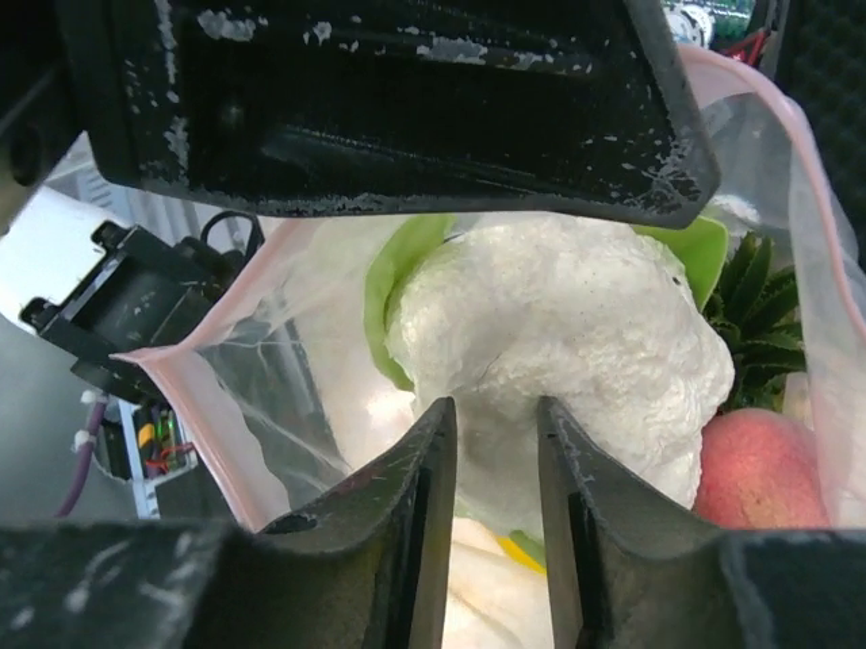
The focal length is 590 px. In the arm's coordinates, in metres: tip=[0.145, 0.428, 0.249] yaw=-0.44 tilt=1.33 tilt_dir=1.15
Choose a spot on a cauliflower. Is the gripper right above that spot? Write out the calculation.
Cauliflower: at (548, 310)
Where the gripper would land: (501, 416)
Error right in the picture ~ 0.014 m
Error up in the picture ~ 0.024 m
Picture right, in the arm's axes = (cos(yaw), sin(yaw)) = (cos(-0.44), sin(-0.44)) = (0.905, -0.426)
Picture up, in the arm's axes = (-sin(yaw), cos(yaw)) = (0.426, 0.905)
Move = error right * picture right + error up * picture up = 0.014 * (0.905, -0.426) + 0.024 * (0.426, 0.905) = (0.023, 0.016) m
New position = tip + move = (0.145, 0.428) + (0.023, 0.016) = (0.168, 0.444) m
Length of the move = sqrt(0.023**2 + 0.016**2) = 0.028 m
Lined up (within 0.02 m)? 0.028 >= 0.02, so no
